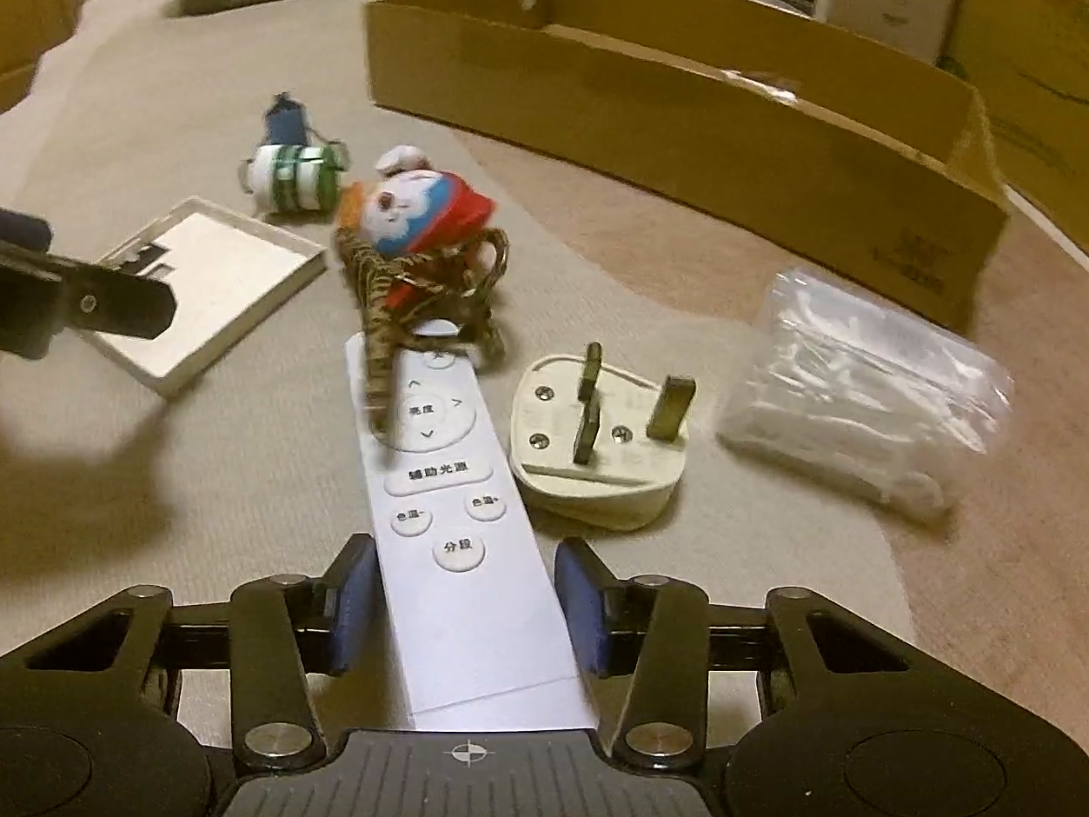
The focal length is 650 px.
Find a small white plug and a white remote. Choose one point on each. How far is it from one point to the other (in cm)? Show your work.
Small white plug: at (597, 440), depth ≈ 17.0 cm
White remote: at (486, 660), depth ≈ 11.6 cm
Gap across the image ≈ 4.9 cm
Depth gap = 17.0 - 11.6 = 5.4 cm
Total distance = sqrt(gap across the image^2 + depth gap^2) = sqrt(4.9^2 + 5.4^2) = 7.3 cm
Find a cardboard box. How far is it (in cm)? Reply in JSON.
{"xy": [853, 154], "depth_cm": 21.6}
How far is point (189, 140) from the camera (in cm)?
33.9
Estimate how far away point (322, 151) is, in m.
0.263
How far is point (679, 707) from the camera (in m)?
0.063
